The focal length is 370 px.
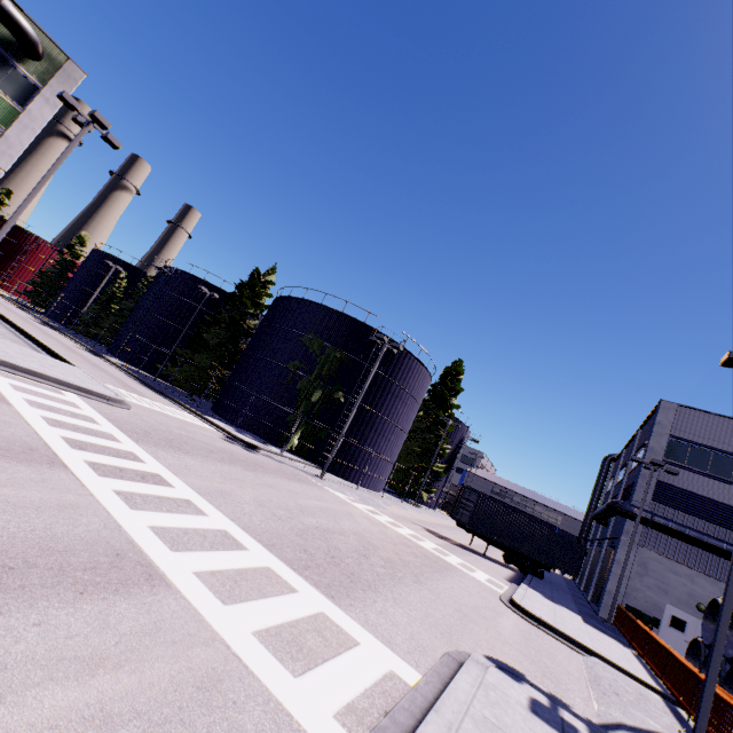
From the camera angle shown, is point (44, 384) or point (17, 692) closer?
point (17, 692)

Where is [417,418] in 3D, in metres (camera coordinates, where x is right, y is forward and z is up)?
(6.08, 43.69, -6.21)

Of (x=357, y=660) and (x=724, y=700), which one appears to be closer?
(x=357, y=660)

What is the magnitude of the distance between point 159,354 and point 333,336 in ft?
74.1

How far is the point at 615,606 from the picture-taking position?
74.6ft

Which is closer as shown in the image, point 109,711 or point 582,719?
point 109,711

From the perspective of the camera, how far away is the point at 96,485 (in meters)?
6.90

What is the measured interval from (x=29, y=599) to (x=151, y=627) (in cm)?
120

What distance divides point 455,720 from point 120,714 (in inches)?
150

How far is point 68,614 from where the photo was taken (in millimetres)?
3676

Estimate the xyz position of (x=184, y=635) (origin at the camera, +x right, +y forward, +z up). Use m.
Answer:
(-2.07, 4.18, -3.06)

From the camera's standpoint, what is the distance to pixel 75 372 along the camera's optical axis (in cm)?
1638

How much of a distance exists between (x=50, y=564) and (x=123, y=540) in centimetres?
128

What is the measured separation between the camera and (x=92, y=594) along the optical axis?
161 inches

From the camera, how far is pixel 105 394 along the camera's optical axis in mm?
14766

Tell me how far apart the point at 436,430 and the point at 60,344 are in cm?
3596

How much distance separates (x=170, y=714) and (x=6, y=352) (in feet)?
52.1

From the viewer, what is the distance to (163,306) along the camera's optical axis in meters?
42.0

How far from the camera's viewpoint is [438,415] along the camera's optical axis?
1677 inches

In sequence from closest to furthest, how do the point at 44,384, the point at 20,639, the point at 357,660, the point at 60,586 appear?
the point at 20,639, the point at 60,586, the point at 357,660, the point at 44,384

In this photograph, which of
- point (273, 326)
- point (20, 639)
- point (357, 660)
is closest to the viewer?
point (20, 639)

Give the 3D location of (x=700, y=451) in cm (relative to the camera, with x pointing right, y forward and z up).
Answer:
(2215, 2431, -566)

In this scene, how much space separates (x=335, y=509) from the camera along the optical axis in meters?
16.2
